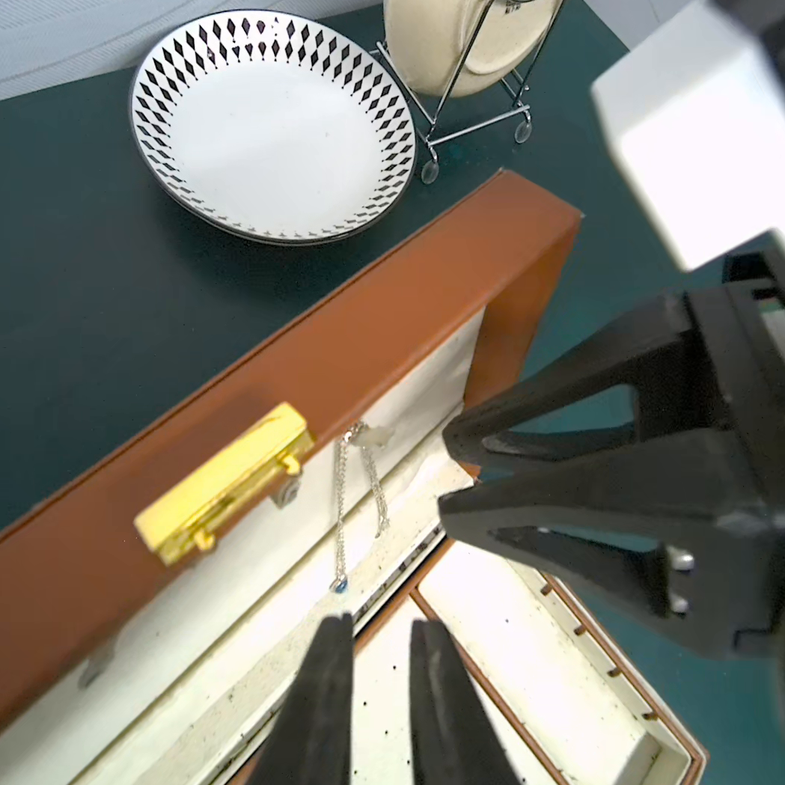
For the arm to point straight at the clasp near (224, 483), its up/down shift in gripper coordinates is 3 cm up.
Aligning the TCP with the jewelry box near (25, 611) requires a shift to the left.
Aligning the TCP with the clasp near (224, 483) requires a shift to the left.
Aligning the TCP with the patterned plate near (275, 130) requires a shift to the left.
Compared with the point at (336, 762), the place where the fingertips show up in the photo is higher.
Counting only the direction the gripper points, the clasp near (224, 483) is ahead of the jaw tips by 1 cm.
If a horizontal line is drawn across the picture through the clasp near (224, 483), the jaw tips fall below it.
